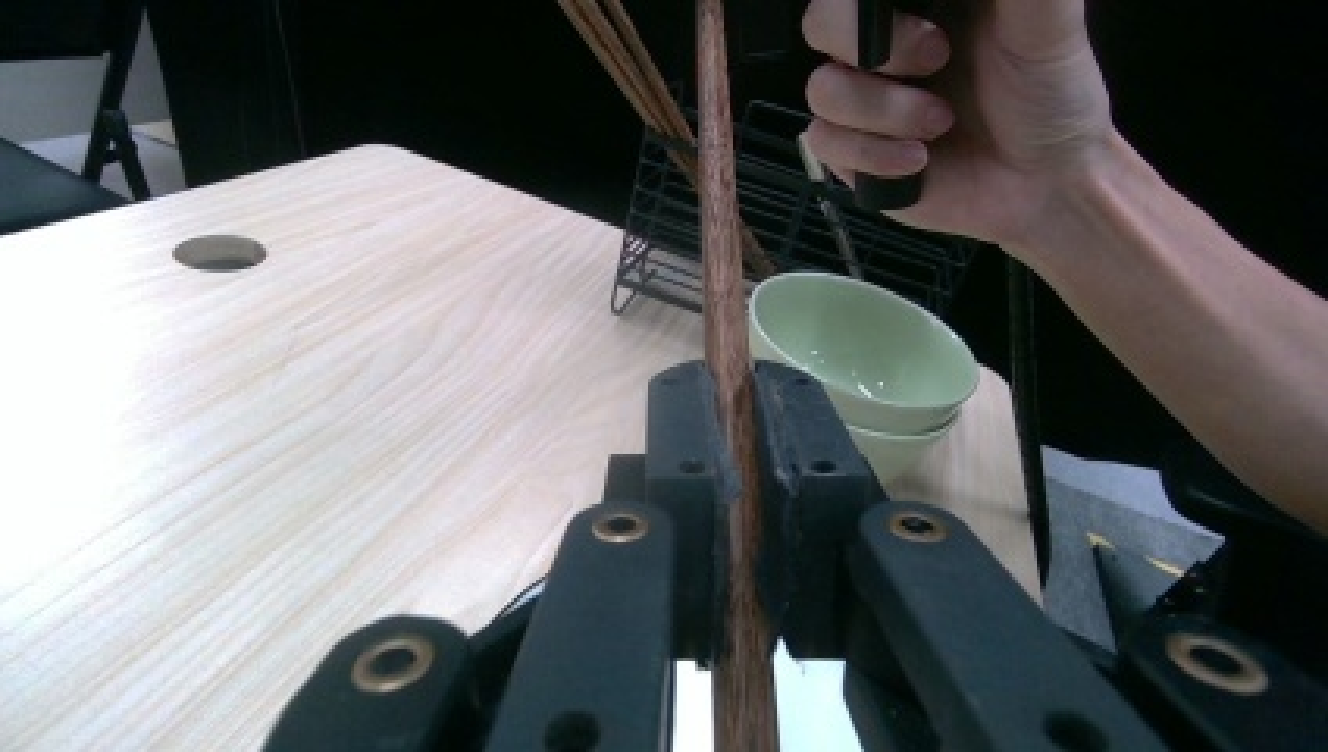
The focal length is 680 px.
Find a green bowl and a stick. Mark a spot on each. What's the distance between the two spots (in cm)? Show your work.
Green bowl: pixel (891, 365), depth ≈ 39.3 cm
Stick: pixel (743, 672), depth ≈ 8.1 cm
Gap across the image ≈ 12.8 cm
Depth gap = 39.3 - 8.1 = 31.2 cm
Total distance = √(gap across the image² + depth gap²) = √(12.8² + 31.2²) = 33.7 cm
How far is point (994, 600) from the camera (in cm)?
6.1
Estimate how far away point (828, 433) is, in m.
0.086
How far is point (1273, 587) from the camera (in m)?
0.405
